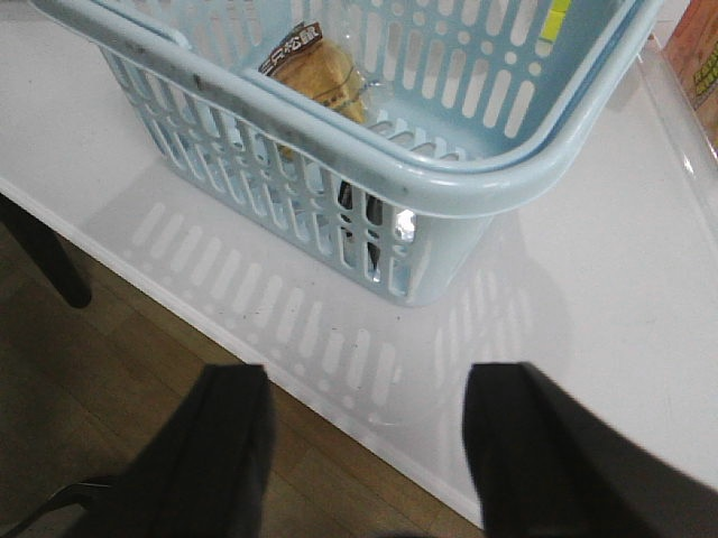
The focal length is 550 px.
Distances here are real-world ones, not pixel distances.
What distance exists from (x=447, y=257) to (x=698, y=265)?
0.230 m

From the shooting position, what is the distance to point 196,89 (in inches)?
10.05

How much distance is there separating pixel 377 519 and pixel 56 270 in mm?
767

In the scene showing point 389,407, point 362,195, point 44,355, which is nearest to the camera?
point 362,195

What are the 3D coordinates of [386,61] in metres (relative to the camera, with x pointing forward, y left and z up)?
(0.460, -0.026, 0.162)

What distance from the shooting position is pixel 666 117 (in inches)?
19.45

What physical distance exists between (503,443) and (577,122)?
184 mm

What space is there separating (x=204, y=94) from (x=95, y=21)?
0.227 ft

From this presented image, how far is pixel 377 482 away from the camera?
1.053 metres

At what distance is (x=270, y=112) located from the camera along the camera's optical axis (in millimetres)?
238

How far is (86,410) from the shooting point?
3.686 ft

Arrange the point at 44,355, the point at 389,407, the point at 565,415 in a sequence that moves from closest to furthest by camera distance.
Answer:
the point at 565,415 → the point at 389,407 → the point at 44,355

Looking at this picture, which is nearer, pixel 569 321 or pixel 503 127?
pixel 569 321

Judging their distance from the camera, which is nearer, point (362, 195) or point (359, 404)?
point (362, 195)

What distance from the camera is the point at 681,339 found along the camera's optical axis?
386mm

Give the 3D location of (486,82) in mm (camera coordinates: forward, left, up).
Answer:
(416, -98, 130)

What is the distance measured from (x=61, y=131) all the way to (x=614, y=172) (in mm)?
467

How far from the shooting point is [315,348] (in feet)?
1.243

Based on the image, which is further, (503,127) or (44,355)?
(44,355)

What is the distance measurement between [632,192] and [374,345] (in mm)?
250

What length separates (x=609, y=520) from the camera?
7.1 cm

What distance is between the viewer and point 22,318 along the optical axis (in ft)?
4.008

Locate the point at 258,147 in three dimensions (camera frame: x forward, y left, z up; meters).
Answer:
(0.336, 0.059, 0.066)
